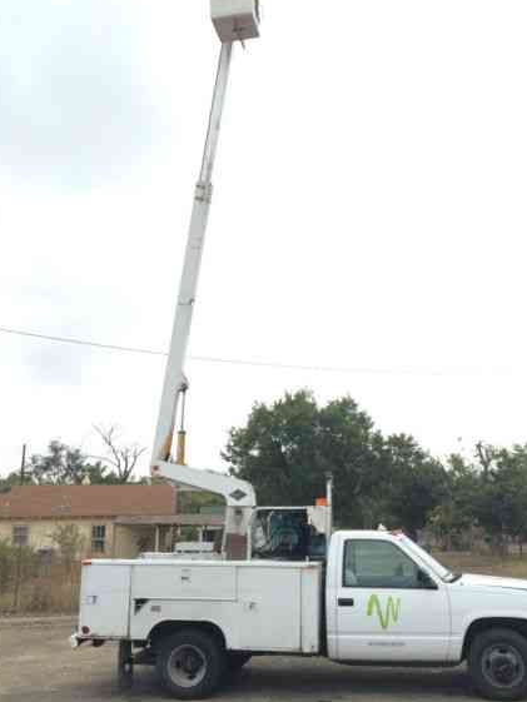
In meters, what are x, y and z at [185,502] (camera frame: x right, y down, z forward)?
(-4.53, 8.86, 46.96)

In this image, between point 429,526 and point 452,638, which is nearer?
point 452,638

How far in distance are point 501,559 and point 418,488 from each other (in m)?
11.0

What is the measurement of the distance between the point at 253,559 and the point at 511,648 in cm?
298

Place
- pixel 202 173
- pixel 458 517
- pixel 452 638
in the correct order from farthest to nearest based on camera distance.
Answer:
pixel 458 517 → pixel 202 173 → pixel 452 638

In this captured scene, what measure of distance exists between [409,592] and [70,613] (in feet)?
37.1

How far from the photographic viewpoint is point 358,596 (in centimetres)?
866

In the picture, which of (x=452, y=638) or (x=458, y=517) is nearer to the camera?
(x=452, y=638)

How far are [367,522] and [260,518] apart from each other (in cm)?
3917

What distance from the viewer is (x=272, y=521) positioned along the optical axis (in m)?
9.71

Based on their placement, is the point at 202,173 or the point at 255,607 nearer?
the point at 255,607

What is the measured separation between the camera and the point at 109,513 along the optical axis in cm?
3942

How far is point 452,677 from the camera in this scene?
9.86 m

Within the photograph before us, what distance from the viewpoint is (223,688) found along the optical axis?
9.27 metres

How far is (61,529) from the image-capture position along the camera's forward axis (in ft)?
73.3

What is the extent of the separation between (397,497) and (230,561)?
4206 centimetres

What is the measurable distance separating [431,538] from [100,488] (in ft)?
110

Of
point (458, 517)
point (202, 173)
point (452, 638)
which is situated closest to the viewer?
point (452, 638)

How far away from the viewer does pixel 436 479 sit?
4958 cm

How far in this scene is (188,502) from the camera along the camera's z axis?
4708cm

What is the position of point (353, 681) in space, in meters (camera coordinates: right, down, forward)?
(1.10, 4.02, 9.71)

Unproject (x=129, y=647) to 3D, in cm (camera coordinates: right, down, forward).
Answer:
(-153, 339, 922)

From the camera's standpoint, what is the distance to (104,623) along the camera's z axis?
8912 millimetres
